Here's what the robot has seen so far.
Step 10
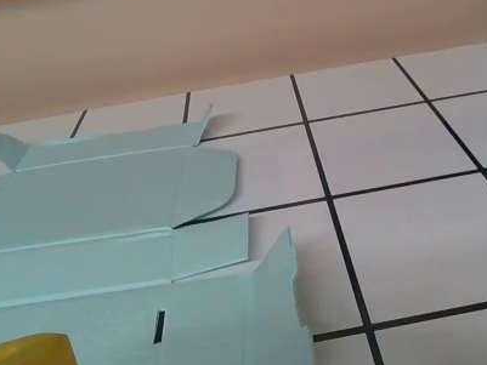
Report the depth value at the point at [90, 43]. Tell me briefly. 472 millimetres, roughly.
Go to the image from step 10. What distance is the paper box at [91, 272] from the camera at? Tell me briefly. Roughly 287 millimetres from the viewpoint.
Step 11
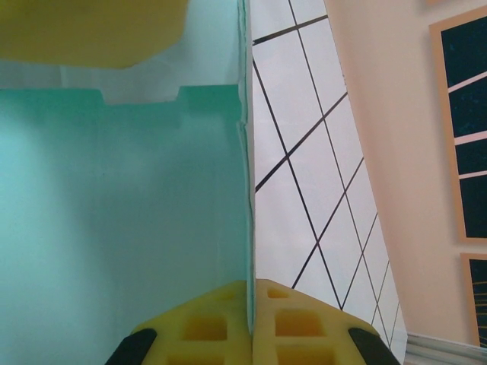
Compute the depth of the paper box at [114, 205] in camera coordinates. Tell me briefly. About 136 millimetres from the camera.
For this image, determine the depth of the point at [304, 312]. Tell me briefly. Depth: 70 millimetres.
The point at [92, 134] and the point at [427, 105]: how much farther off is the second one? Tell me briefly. 267 millimetres more distance.
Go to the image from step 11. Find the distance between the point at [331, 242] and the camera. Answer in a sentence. That's 338 millimetres.
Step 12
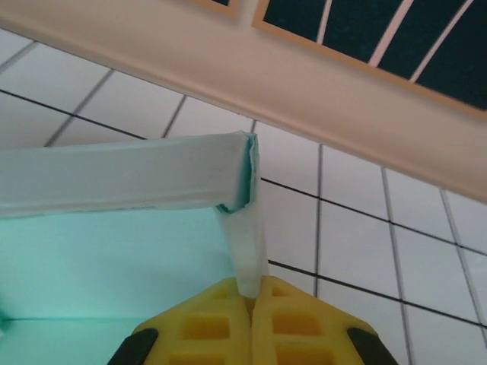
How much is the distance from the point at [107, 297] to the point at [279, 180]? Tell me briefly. Roughly 250 millimetres in a straight line.
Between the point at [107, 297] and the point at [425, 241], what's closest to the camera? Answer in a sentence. The point at [107, 297] is nearer the lens.
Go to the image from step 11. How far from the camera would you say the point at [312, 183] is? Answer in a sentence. I'd estimate 312 millimetres.
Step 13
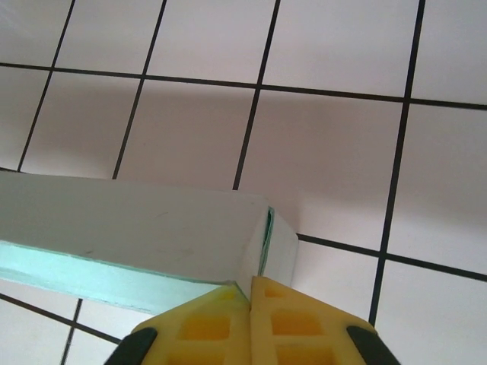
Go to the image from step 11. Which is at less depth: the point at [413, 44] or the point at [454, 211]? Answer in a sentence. I'd say the point at [413, 44].
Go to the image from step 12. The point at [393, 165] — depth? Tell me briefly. About 452 millimetres from the camera.
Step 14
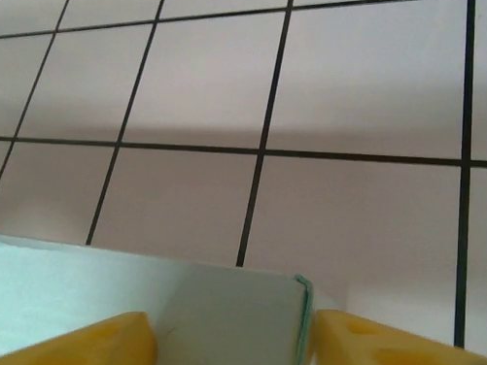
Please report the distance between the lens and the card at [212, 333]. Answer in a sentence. It's roughly 99 millimetres from the lens.
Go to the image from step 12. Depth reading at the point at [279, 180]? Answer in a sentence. That's 366 millimetres.
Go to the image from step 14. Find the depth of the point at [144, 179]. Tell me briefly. Roughly 236 millimetres from the viewpoint.
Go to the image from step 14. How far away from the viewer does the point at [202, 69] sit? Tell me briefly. Roughly 252 millimetres.
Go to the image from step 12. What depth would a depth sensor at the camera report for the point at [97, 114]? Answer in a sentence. Its depth is about 343 millimetres.
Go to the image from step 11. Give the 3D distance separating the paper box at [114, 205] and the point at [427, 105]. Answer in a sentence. It's about 421 millimetres.
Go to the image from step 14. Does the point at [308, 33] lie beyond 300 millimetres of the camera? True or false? false
